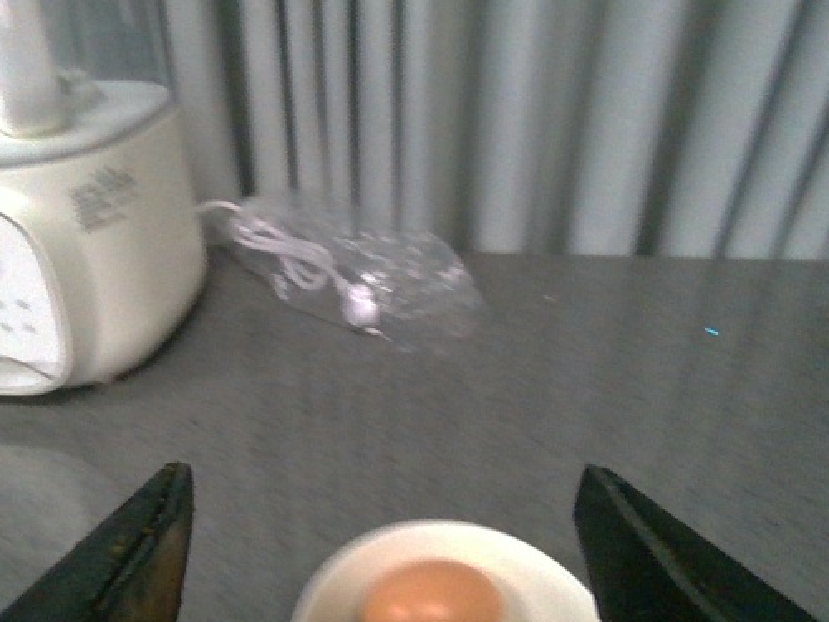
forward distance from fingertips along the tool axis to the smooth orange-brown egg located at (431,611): 9.0 centimeters
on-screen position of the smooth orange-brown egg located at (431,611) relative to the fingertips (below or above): below
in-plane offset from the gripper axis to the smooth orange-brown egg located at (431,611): right 3.4 centimeters and down 14.8 centimeters
